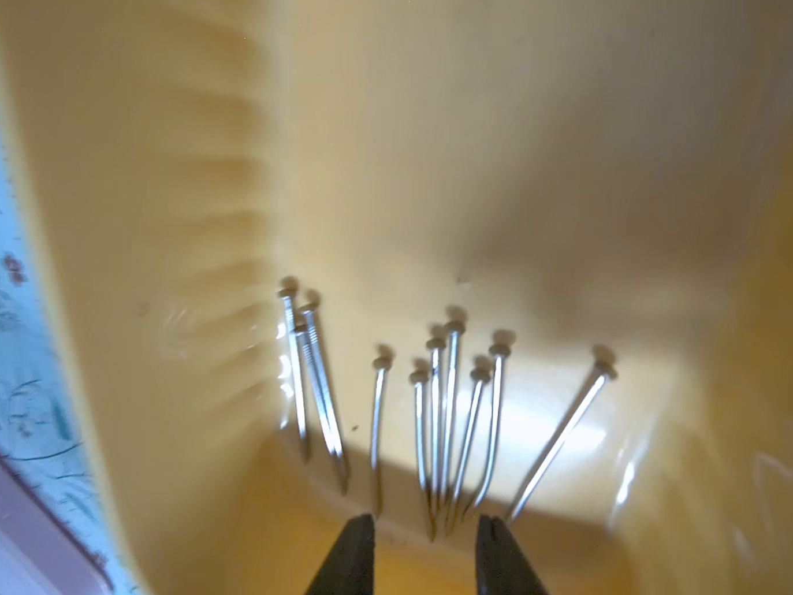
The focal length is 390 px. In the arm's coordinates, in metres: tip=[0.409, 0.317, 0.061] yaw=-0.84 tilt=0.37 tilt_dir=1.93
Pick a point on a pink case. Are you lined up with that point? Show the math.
Pink case: pixel (4, 538)
Where the gripper would land: (476, 431)
Offset right in the picture ≈ -0.321 m
Offset up in the picture ≈ -0.144 m
Picture right, in the arm's axes = (cos(yaw), sin(yaw)) = (cos(-0.84), sin(-0.84)) = (0.667, -0.745)
Picture up, in the arm's axes = (-sin(yaw), cos(yaw)) = (0.745, 0.667)
Move = offset right · picture right + offset up · picture up = -0.321 · (0.667, -0.745) + (-0.144) · (0.745, 0.667) = (-0.321, 0.143) m
New position = tip + move = (0.409, 0.317) + (-0.321, 0.143) = (0.088, 0.460) m
Distance to move = √((-0.321)² + 0.143²) = 0.351 m
Lined up (within 0.02 m)? 0.351 ≥ 0.02, so no
